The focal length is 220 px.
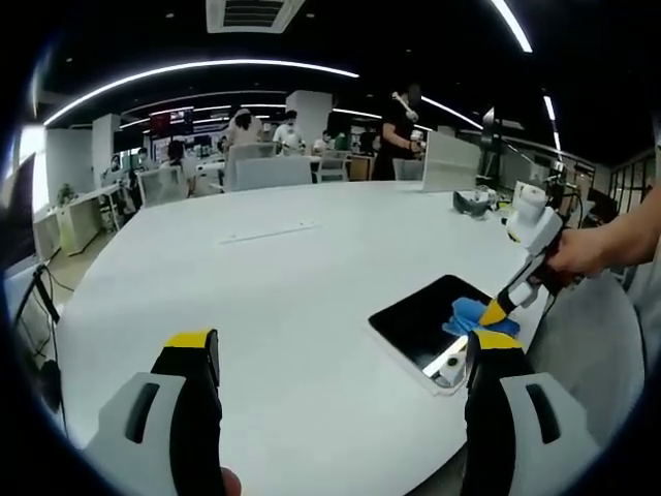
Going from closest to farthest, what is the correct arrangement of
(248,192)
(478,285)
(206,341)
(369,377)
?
(206,341) < (369,377) < (478,285) < (248,192)

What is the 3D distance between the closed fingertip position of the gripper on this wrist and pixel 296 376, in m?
0.15

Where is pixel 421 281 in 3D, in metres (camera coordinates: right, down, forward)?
(0.163, 0.069, 0.405)

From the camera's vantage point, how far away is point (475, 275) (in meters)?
0.42

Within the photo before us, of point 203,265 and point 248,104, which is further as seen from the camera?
point 248,104

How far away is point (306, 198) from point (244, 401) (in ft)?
2.91

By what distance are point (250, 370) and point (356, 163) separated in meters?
3.90

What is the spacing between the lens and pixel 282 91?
393.4 cm

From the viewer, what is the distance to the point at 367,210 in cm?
83.4

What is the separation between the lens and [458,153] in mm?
1179

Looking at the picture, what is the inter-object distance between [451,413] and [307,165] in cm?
133.4

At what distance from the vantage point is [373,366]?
0.24 m

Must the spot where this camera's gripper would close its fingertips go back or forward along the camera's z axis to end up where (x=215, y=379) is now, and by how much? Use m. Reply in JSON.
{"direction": "back", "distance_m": 0.051}

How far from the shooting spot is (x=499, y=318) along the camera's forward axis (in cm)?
23.2

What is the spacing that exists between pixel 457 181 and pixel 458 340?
4.362 feet

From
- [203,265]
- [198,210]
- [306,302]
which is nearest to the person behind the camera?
[306,302]

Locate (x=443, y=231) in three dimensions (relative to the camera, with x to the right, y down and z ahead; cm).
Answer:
(33.8, -4.7, 64.8)

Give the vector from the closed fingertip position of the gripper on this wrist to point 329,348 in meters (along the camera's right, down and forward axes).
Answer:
(-0.009, 0.082, 0.138)

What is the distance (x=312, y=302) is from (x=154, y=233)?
2.343 feet

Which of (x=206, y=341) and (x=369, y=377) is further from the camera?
(x=369, y=377)

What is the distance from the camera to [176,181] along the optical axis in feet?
4.78

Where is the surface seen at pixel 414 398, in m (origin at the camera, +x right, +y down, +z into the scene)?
(0.085, 0.169, 0.190)

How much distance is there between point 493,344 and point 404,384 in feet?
0.57

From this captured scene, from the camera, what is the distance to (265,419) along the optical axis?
16.4 cm

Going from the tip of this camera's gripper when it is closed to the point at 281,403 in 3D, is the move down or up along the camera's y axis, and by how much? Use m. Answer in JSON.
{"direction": "down", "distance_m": 0.118}

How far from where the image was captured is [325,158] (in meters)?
3.08

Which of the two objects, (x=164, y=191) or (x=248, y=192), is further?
(x=164, y=191)
